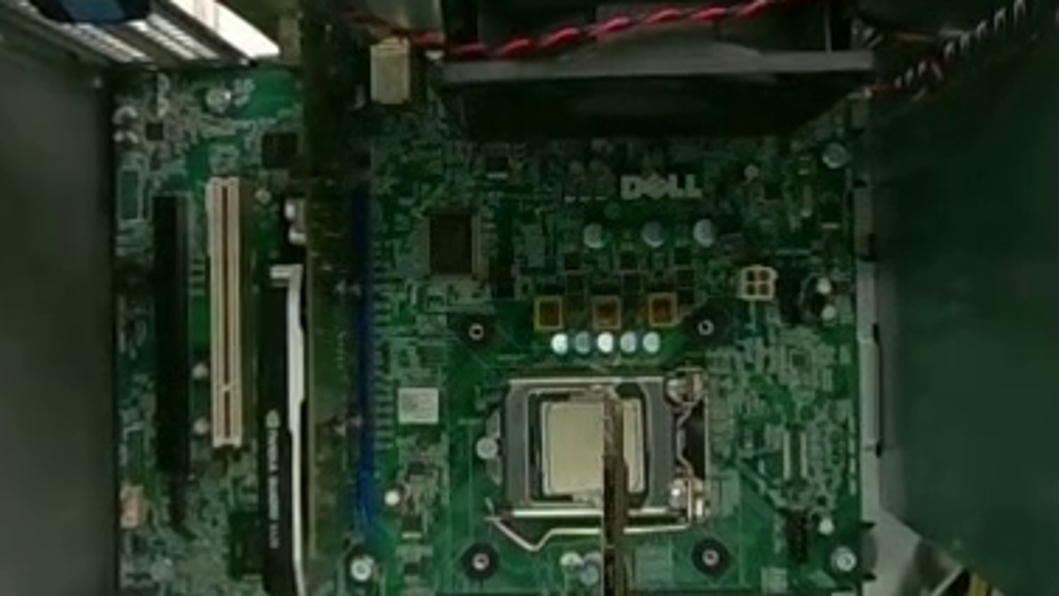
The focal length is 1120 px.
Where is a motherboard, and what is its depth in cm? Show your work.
Pixel: (391, 319)
Edge pixels: (119, 442), (858, 442)
Apparent span = 858 - 119 = 739 px
True span: about 24.4 cm
Depth = focal length * true span / apparent span = 1120 * 24.4 / 739 = 37.0 cm
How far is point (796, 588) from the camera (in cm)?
36.4
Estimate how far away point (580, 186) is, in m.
0.369
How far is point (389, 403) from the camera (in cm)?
36.7
